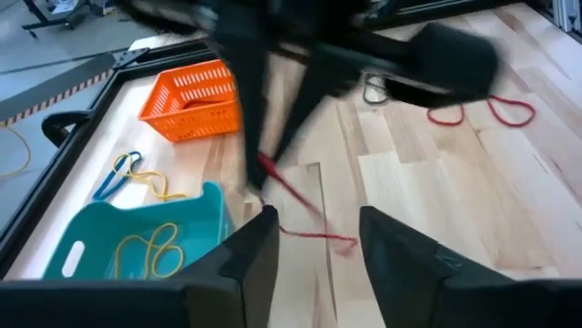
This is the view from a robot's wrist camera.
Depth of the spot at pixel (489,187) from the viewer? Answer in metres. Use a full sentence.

The estimated depth of the spot at pixel (489,187) from the camera is 0.282 m.

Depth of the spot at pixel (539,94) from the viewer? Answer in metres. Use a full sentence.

The estimated depth of the spot at pixel (539,94) from the camera is 0.346 m.

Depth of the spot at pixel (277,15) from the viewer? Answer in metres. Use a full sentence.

The estimated depth of the spot at pixel (277,15) from the camera is 0.130 m.

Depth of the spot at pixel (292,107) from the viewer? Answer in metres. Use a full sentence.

The estimated depth of the spot at pixel (292,107) from the camera is 0.142 m.

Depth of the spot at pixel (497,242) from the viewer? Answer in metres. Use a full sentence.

The estimated depth of the spot at pixel (497,242) from the camera is 0.248 m.

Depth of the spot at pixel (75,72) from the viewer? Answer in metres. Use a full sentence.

The estimated depth of the spot at pixel (75,72) from the camera is 2.722 m.

